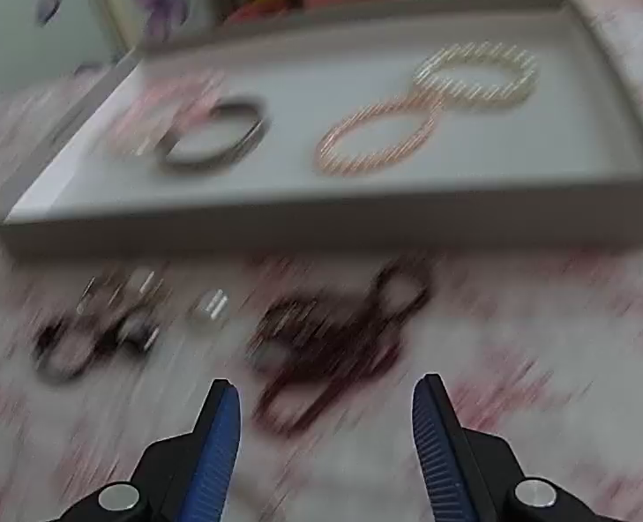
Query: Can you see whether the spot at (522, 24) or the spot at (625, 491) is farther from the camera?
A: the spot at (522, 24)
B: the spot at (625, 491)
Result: A
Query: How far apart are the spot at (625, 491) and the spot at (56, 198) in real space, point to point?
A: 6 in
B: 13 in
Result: B
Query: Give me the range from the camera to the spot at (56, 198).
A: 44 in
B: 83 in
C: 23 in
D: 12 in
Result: D
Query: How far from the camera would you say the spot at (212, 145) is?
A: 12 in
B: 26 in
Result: A
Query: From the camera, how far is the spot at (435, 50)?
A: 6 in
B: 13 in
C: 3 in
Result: B
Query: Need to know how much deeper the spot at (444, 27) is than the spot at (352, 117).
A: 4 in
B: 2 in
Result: B
